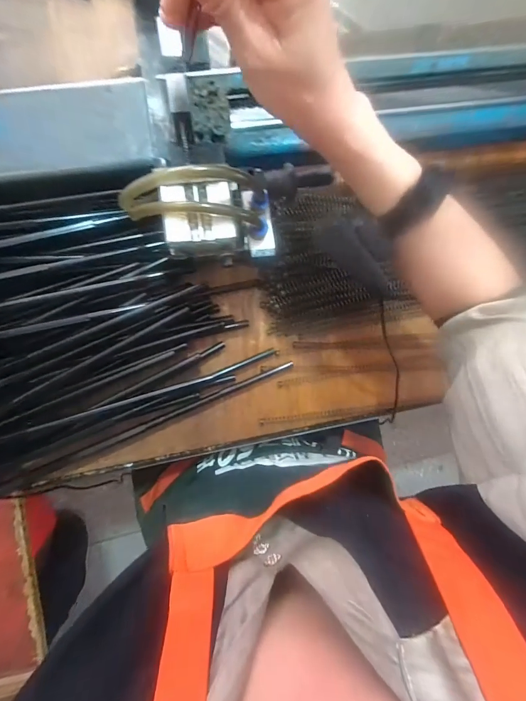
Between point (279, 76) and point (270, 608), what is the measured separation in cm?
29.1

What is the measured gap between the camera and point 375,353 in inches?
17.12

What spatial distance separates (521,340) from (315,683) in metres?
0.239

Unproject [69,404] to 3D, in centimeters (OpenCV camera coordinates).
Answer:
(-21.0, 5.9, 38.3)

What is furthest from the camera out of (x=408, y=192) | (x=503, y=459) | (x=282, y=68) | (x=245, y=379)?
(x=245, y=379)

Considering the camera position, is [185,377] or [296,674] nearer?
[296,674]

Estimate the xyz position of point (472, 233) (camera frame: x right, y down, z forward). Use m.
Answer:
(0.158, -0.089, 0.266)

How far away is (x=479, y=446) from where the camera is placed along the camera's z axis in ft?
0.773

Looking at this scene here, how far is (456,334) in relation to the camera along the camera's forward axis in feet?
0.932

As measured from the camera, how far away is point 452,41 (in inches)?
16.54

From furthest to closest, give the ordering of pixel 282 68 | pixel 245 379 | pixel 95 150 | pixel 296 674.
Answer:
pixel 245 379
pixel 95 150
pixel 282 68
pixel 296 674

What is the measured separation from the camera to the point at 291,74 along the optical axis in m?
0.199

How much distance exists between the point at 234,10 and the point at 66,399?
0.362 metres

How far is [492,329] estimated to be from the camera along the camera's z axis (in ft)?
0.848

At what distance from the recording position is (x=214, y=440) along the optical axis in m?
0.420

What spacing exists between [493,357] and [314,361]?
0.208 meters

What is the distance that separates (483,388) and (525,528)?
0.094m

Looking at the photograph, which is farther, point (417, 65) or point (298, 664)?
point (417, 65)

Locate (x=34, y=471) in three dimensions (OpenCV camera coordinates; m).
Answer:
(-0.252, 0.134, 0.388)

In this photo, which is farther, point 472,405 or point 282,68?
point 472,405

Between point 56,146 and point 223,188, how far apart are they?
7.63 inches

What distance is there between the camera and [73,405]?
0.385 m

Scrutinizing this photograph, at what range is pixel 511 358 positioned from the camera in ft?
0.796
